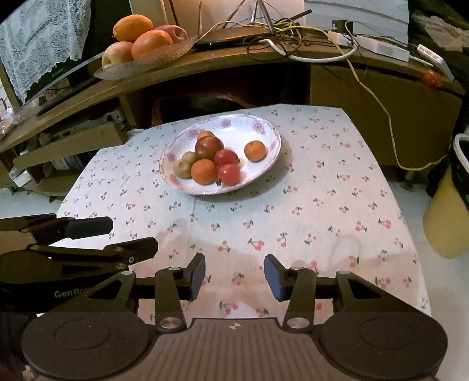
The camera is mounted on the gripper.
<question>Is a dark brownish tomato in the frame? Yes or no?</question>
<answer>yes</answer>
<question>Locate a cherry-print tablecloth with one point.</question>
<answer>(x=337, y=211)</answer>
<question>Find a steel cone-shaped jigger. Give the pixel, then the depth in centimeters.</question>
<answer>The camera can't see the steel cone-shaped jigger from here.</answer>
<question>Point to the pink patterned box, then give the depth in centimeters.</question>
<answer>I can't spot any pink patterned box.</answer>
